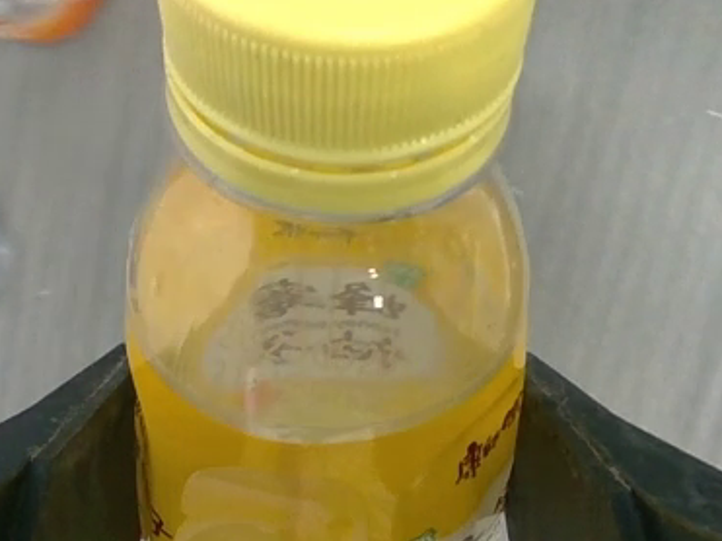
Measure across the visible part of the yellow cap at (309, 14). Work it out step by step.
Actual size ≈ 2.7 cm
Edge pixels: (162, 14), (530, 14)
Size in pixels = 530 - 162 = 368 px
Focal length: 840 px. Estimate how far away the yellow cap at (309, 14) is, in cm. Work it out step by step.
Depth = focal length × actual size / size in pixels = 840 × 2.7 / 368 = 6.2 cm
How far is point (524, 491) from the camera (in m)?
0.119
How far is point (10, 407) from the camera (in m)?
0.365
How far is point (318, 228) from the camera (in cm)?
7.6
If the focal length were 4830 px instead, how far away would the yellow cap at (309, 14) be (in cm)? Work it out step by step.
Depth = focal length × actual size / size in pixels = 4830 × 2.7 / 368 = 35.4 cm
